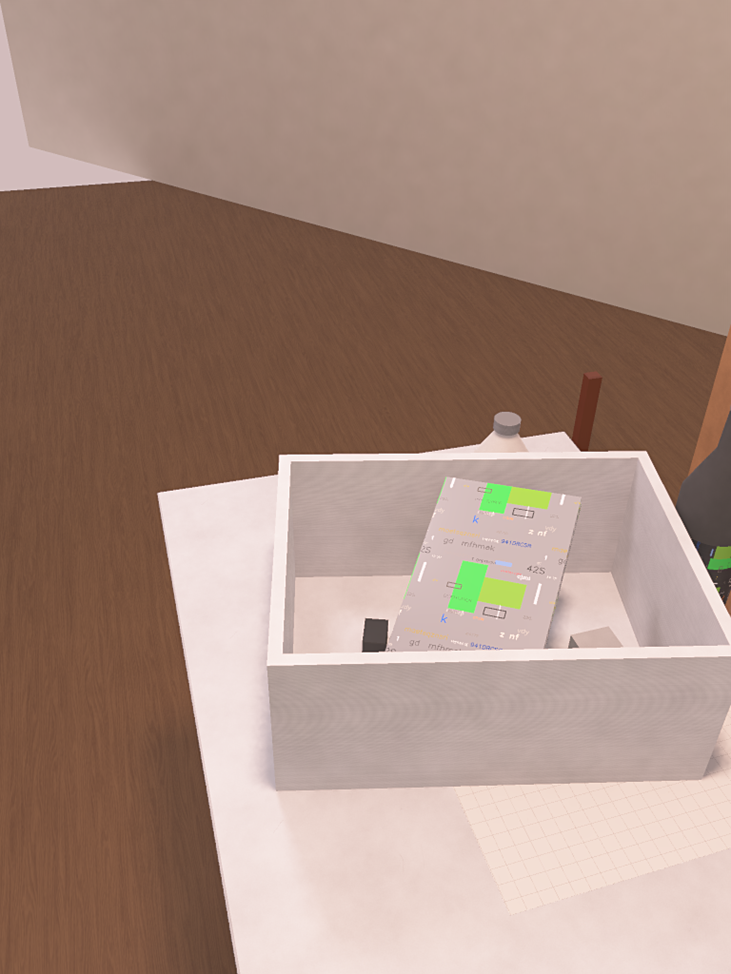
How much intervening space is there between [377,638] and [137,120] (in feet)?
15.026

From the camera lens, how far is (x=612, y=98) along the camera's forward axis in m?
3.408

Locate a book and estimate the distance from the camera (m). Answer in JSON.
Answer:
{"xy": [487, 570], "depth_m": 0.886}

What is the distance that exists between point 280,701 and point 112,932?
1170mm

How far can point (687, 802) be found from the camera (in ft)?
2.749

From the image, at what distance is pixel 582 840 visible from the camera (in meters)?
0.805

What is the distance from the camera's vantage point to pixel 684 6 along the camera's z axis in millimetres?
3122

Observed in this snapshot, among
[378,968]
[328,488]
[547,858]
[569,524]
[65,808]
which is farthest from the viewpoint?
[65,808]

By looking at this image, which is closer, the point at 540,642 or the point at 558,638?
the point at 540,642

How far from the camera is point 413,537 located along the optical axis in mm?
1040

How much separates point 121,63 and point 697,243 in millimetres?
3075

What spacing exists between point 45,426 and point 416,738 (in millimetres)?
2504

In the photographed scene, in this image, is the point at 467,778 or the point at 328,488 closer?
the point at 467,778

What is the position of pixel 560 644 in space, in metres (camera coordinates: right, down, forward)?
(0.212, 0.172, 0.990)

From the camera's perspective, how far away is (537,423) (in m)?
3.072

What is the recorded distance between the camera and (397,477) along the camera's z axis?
0.988 meters

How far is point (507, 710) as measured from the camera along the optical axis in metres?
0.785

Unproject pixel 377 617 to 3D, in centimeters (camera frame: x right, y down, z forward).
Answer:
(1.3, 14.7, 101.8)
